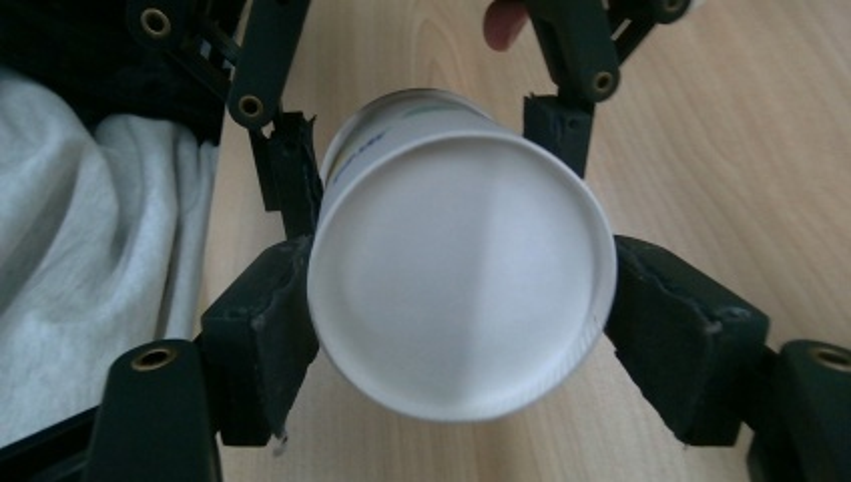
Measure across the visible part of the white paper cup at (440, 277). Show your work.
Physical size ≈ 5.2 cm
Edge pixels: (368, 392), (527, 141)
Apparent size = √((527 − 368)² + (392 − 141)²) = 297 px
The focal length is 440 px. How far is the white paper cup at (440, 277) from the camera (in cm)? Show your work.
Depth = focal length × physical size / apparent size = 440 × 5.2 / 297 = 7.7 cm
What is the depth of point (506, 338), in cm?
8.0
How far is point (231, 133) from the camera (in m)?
0.244
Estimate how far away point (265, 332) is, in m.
0.068
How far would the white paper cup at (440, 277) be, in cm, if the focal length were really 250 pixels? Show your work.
Depth = focal length × physical size / apparent size = 250 × 5.2 / 297 = 4.4 cm
